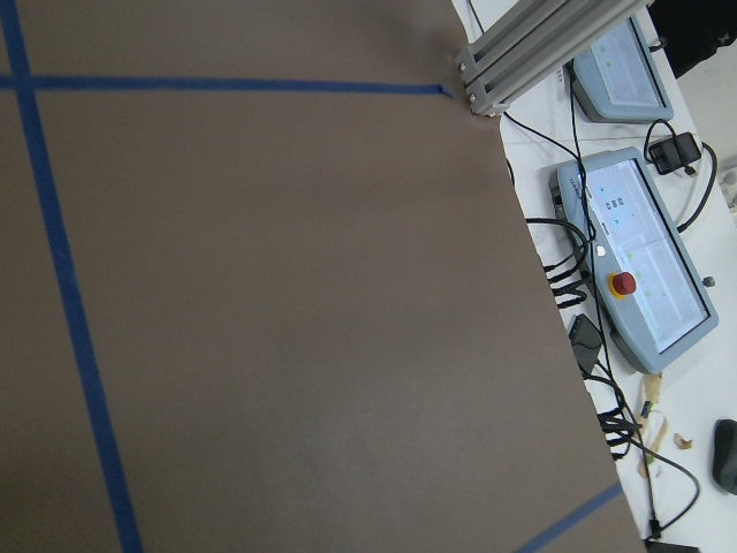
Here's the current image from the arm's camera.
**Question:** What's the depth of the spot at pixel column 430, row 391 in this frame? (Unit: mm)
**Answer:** 413

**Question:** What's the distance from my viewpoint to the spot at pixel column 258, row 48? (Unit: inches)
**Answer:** 16

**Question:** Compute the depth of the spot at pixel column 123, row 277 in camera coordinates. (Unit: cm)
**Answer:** 32

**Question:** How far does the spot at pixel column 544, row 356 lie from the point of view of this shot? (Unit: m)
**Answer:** 0.49

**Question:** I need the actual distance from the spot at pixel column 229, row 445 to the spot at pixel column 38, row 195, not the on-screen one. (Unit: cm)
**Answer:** 19

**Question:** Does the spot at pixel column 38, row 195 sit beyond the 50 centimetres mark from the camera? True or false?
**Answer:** false

